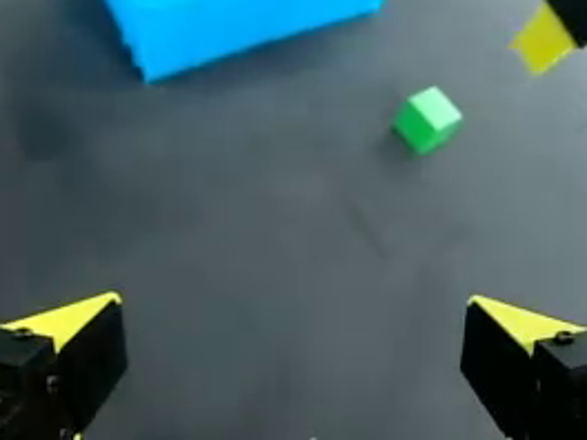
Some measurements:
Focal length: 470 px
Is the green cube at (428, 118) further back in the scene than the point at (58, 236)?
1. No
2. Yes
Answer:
2
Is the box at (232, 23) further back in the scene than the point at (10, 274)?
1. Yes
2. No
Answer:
1
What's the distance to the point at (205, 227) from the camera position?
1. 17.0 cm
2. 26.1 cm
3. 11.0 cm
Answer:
2
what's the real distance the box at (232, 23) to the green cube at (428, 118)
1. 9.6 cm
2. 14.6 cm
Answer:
2
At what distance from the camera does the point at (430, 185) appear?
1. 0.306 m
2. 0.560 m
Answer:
1
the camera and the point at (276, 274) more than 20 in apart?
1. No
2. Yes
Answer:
1
